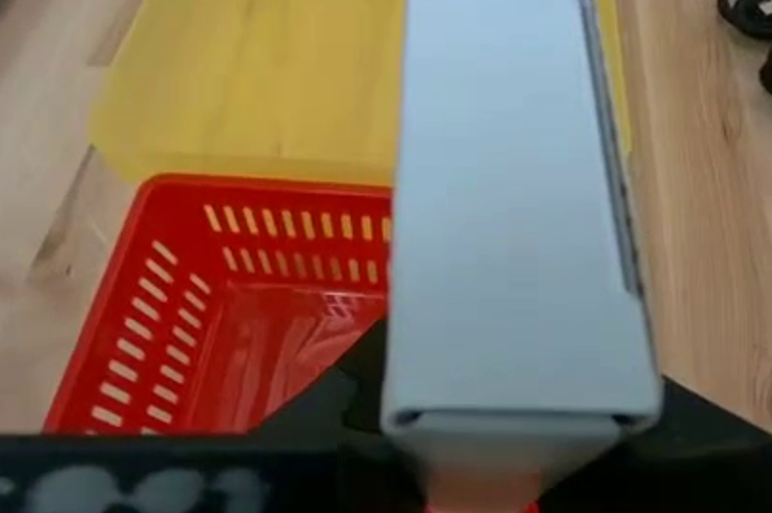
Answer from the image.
Input: left or right to line up w/ the red basket seen at column 248, row 274?
Output: Left.
Input: What's the camera's distance to the red basket seen at column 248, row 274? Roughly is fine. Write numbers in words.
Output: Twenty-four centimetres.
